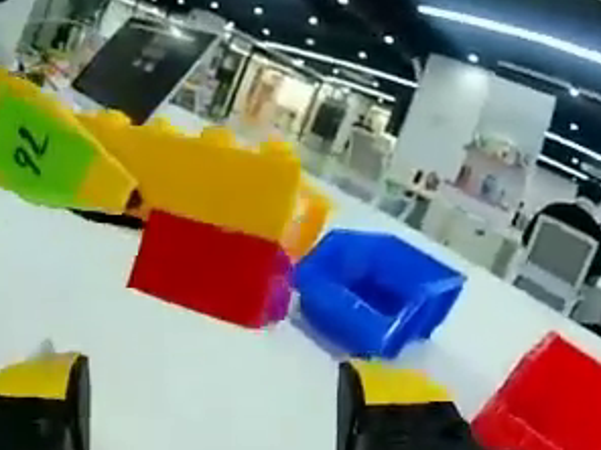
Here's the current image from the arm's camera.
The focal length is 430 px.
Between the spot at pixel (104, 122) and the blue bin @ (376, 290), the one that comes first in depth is the spot at pixel (104, 122).
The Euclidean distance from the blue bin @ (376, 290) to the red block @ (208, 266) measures 41 cm.
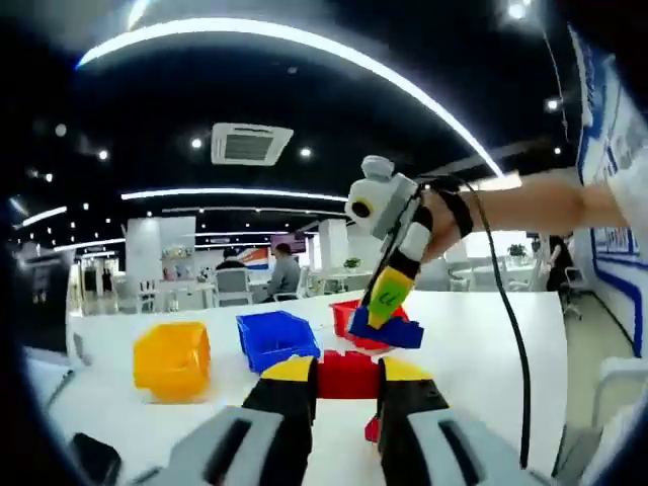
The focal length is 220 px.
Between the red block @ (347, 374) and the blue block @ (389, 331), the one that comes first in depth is the red block.
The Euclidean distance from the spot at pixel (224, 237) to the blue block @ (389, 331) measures 594 cm.
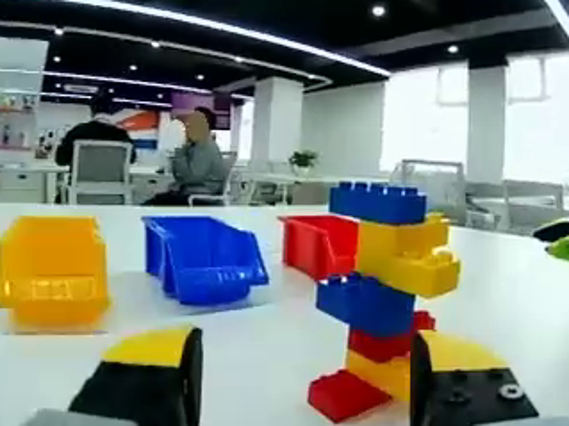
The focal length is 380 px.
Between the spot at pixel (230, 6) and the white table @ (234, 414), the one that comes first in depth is the white table @ (234, 414).
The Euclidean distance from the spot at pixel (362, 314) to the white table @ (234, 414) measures 11 cm.
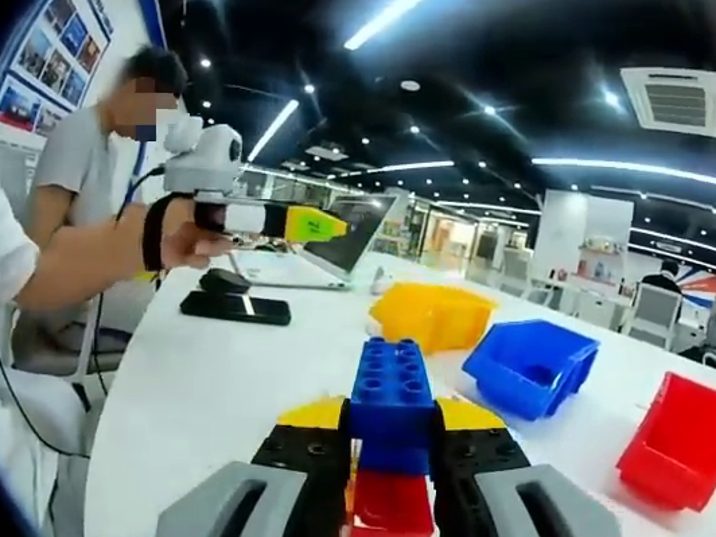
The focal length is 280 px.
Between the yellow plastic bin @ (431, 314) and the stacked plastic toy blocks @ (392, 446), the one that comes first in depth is the stacked plastic toy blocks.
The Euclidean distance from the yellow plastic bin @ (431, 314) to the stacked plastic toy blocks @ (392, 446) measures 28 cm.
